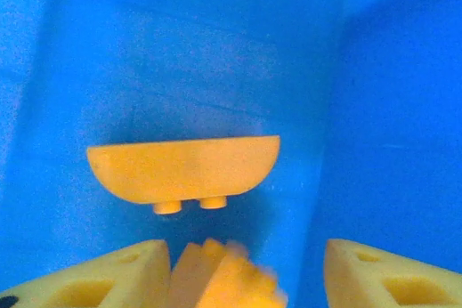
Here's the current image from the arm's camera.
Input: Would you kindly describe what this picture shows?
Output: Two orange toy bricks, one of them blurred, lie on a blue surface, with the pale yellow fingers of a gripper at the bottom edge.
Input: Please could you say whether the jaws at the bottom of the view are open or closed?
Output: They are open.
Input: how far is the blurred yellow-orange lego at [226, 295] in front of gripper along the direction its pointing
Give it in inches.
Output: Ignoring sideways offset, the blurred yellow-orange lego at [226, 295] is ahead of the fingertips along the gripper's pointing direction by 0.3 inches.
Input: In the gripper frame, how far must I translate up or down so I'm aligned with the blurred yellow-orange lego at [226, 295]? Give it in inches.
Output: To bring the jaws onto the blurred yellow-orange lego at [226, 295] vertically in the wrist view, the gripper should travel 1.0 inches down.
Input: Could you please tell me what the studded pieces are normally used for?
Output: They are normally clicked together with others like them to build toy models.
